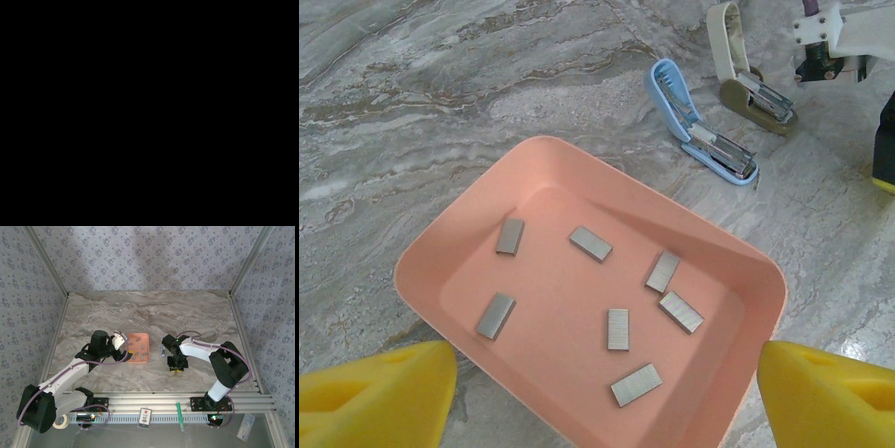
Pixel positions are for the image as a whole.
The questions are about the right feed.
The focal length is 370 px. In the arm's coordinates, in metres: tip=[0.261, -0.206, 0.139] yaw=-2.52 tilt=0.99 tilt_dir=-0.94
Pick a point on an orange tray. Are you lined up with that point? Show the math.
Orange tray: at (746, 270)
Where the gripper would land if lowered vertically: (611, 406)
Gap right in the image: about 0.079 m
Gap up in the image: about 0.070 m
Image right, in the arm's axes = (cos(yaw), sin(yaw)) = (cos(-2.52), sin(-2.52)) = (-0.813, -0.582)
Image up, in the arm's axes = (-sin(yaw), cos(yaw)) = (0.582, -0.813)
Move = gap right * image right + gap up * image up = 0.079 * (-0.813, -0.582) + 0.070 * (0.582, -0.813) = (-0.023, -0.103) m
New position = tip + move = (0.261, -0.206) + (-0.023, -0.103) = (0.238, -0.309) m
Length of the move = sqrt((-0.023)^2 + (-0.103)^2) = 0.106 m
Lined up (within 0.02 m)? 0.106 >= 0.02, so no
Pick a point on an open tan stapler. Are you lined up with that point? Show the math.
Open tan stapler: at (746, 86)
Where the gripper would land if lowered vertically: (611, 406)
Gap right in the image: about 0.111 m
Gap up in the image: about 0.227 m
Image right, in the arm's axes = (cos(yaw), sin(yaw)) = (cos(-2.52), sin(-2.52)) = (-0.813, -0.582)
Image up, in the arm's axes = (-sin(yaw), cos(yaw)) = (0.582, -0.813)
Move = gap right * image right + gap up * image up = 0.111 * (-0.813, -0.582) + 0.227 * (0.582, -0.813) = (0.042, -0.249) m
New position = tip + move = (0.261, -0.206) + (0.042, -0.249) = (0.303, -0.455) m
Length of the move = sqrt(0.042^2 + (-0.249)^2) = 0.253 m
Lined up (within 0.02 m)? 0.253 >= 0.02, so no
